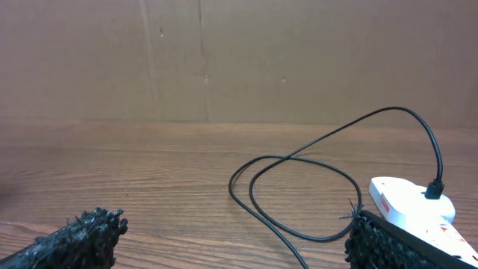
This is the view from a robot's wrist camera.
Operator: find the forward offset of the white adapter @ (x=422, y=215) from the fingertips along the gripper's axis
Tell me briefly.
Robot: Estimated 13.4 cm.
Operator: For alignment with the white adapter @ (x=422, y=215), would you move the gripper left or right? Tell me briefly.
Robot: For the white adapter @ (x=422, y=215), it's right.
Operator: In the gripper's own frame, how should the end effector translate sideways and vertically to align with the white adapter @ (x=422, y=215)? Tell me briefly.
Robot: Move the gripper 20.5 cm right and 12.2 cm down.
